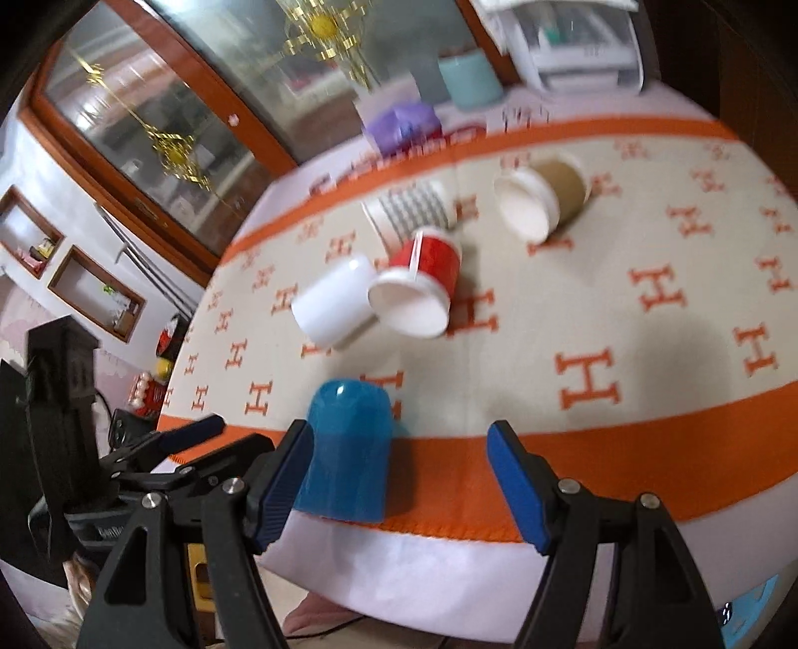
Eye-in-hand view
[INFO] the white plastic cup at x=333, y=307 est. width: 0.062 m.
[INFO] the white plastic cup at x=333, y=307 tip-to-tip length: 0.088 m.
[INFO] width of the red cup at x=430, y=273 in scene: 0.059 m.
[INFO] the white plastic cup at x=333, y=307 depth estimate: 0.278 m.
[INFO] object length the red cup at x=430, y=273: 0.098 m.
